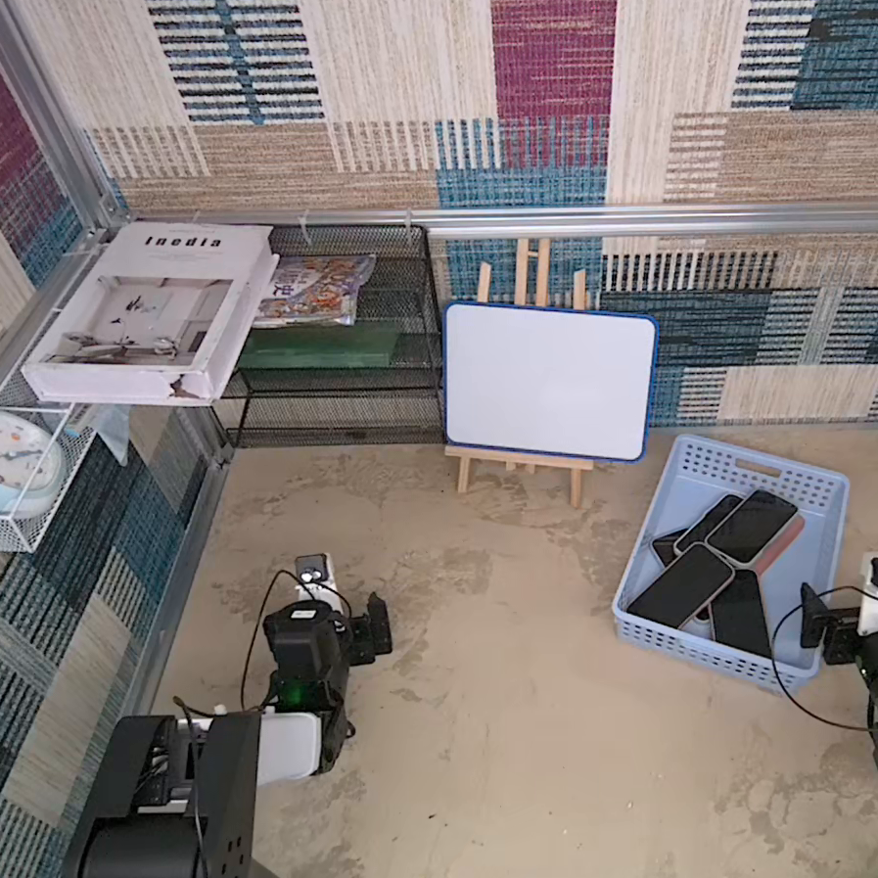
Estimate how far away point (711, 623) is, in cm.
98.6
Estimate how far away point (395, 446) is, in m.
1.218
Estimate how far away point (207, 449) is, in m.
1.235
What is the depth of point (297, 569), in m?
0.816
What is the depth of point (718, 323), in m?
1.121
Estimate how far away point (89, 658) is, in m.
0.913
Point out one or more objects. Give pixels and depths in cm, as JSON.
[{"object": "black wire mesh shelf", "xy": [375, 381], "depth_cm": 117.0}, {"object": "colourful snack packet", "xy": [322, 291], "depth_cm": 85.8}, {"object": "wooden tabletop easel", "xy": [576, 468], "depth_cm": 109.0}, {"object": "small whiteboard blue frame", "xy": [574, 364], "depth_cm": 139.2}, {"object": "green flat board", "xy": [362, 345], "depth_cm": 108.6}, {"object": "white cardboard box", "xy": [164, 311], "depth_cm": 76.6}]
